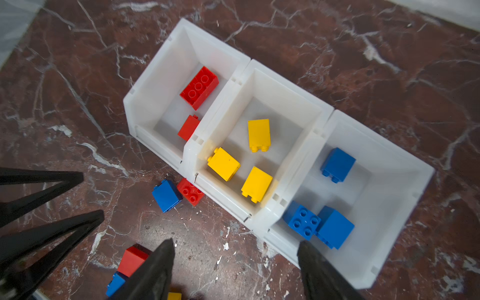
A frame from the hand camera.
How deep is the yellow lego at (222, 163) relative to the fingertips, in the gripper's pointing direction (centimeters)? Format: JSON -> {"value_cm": 15.6}
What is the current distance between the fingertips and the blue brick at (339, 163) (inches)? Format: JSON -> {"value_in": 8.8}
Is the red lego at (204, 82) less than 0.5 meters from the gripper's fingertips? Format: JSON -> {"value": true}
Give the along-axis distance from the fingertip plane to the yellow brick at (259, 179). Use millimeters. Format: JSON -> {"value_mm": 139}
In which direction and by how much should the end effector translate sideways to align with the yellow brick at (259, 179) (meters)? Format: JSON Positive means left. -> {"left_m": -0.039}
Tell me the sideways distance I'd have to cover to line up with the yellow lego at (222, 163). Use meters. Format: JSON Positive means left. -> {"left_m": 0.014}
